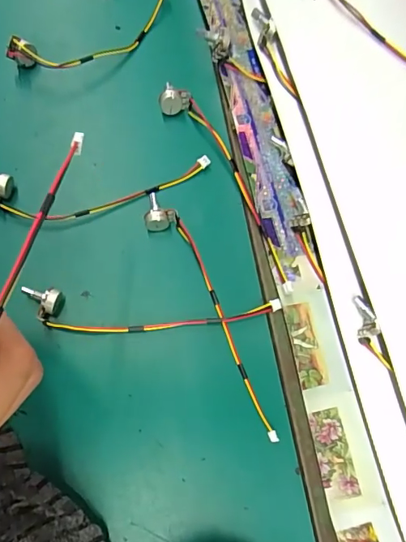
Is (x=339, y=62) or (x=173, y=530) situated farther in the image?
(x=339, y=62)

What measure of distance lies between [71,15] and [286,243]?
25.5 cm

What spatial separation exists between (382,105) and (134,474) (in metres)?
0.30

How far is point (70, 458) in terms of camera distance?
27.1 centimetres

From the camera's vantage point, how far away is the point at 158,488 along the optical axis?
0.27 m

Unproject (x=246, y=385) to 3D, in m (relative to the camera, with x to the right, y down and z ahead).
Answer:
(0.026, 0.075, 0.289)

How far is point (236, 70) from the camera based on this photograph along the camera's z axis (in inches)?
13.23

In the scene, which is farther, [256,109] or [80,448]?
[256,109]

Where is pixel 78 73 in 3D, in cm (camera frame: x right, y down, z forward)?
(-9.3, -14.2, 33.0)

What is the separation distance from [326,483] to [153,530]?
10.8 centimetres

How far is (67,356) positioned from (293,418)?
0.494 feet

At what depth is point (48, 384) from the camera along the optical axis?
0.28 meters

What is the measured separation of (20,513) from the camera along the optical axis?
0.25 m

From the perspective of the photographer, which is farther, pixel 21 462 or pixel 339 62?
pixel 339 62

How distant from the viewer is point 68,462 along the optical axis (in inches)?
10.60

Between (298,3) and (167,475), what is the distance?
1.101 ft

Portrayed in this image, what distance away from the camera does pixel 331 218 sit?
313mm

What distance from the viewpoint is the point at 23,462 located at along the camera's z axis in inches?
10.36

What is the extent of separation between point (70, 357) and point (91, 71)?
0.682ft

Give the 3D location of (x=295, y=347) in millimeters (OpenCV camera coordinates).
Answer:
(57, 50, 288)

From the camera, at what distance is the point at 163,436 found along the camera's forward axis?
28.6 centimetres
